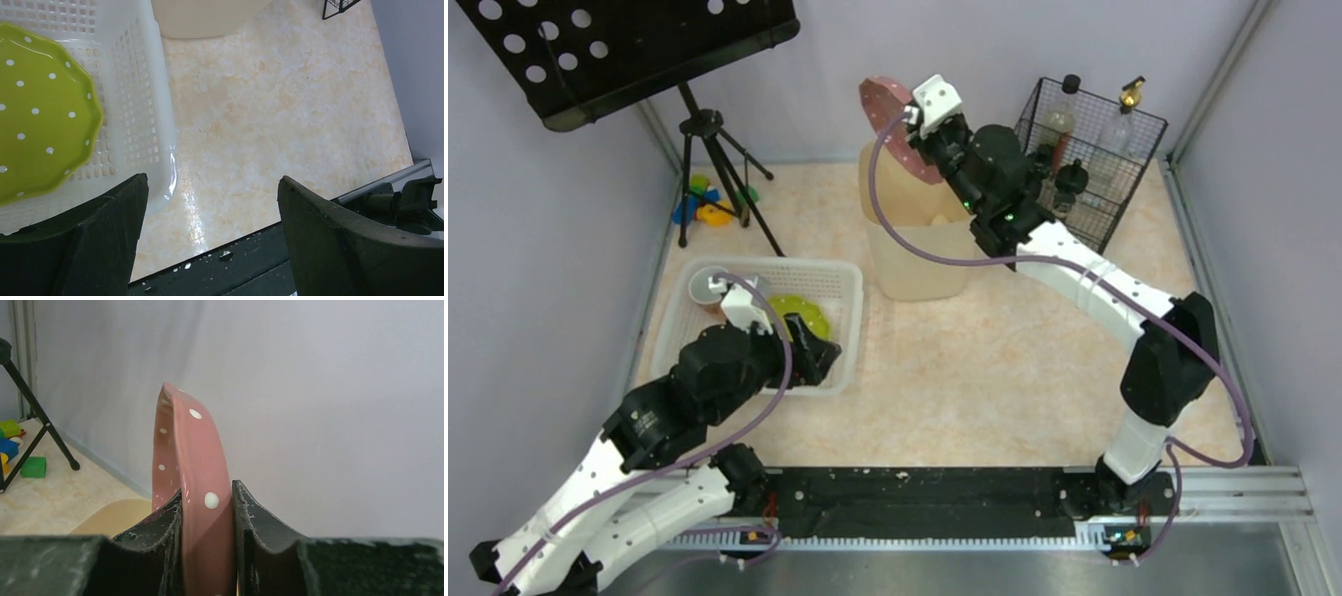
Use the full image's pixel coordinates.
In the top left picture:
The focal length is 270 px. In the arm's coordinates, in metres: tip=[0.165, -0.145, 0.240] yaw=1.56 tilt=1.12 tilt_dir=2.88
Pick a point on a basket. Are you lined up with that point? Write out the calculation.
Basket: pixel (141, 92)
Where the gripper would land, going straight down: (131, 192)
Offset right in the picture ≈ -0.009 m (as if seen from straight overhead; perspective puts the point's pixel right of the landing spot)
Offset up in the picture ≈ 0.108 m
Picture right, in the arm's axes = (cos(yaw), sin(yaw)) = (cos(1.56), sin(1.56)) = (0.011, 1.000)
Picture up, in the arm's axes = (-sin(yaw), cos(yaw)) = (-1.000, 0.011)
Move = offset right * picture right + offset up * picture up = -0.009 * (0.011, 1.000) + 0.108 * (-1.000, 0.011) = (-0.108, -0.008) m
Goal = tip + move = (0.165, -0.145) + (-0.108, -0.008) = (0.057, -0.153) m
Distance to move = sqrt((-0.108)^2 + (-0.008)^2) = 0.108 m
Lined up (within 0.02 m)? 0.108 >= 0.02, so no
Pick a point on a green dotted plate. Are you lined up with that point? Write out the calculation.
Green dotted plate: pixel (7, 111)
Where the gripper would land, going straight down: (131, 192)
Offset right in the picture ≈ -0.142 m
Offset up in the picture ≈ 0.085 m
Picture right, in the arm's axes = (cos(yaw), sin(yaw)) = (cos(1.56), sin(1.56)) = (0.011, 1.000)
Picture up, in the arm's axes = (-sin(yaw), cos(yaw)) = (-1.000, 0.011)
Move = offset right * picture right + offset up * picture up = -0.142 * (0.011, 1.000) + 0.085 * (-1.000, 0.011) = (-0.087, -0.141) m
Goal = tip + move = (0.165, -0.145) + (-0.087, -0.141) = (0.078, -0.286) m
Distance to move = sqrt((-0.087)^2 + (-0.141)^2) = 0.166 m
Lined up (within 0.02 m)? 0.166 >= 0.02, so no
